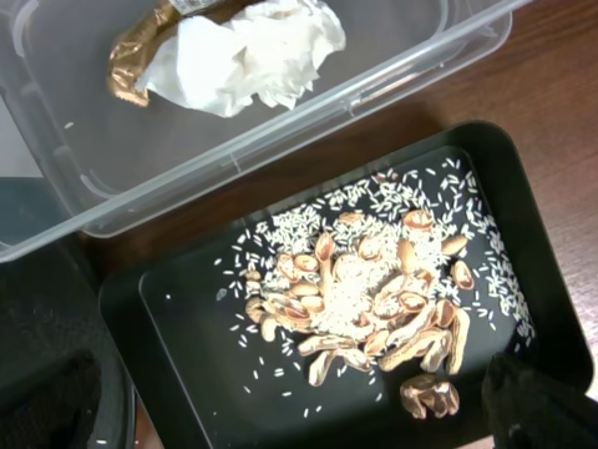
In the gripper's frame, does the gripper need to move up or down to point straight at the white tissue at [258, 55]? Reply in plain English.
Move up.
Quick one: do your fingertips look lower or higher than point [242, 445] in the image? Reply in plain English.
The fingertips are higher in the image.
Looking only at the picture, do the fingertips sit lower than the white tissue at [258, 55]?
Yes.
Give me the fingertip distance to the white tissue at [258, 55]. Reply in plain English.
The white tissue at [258, 55] is 171 millimetres away.
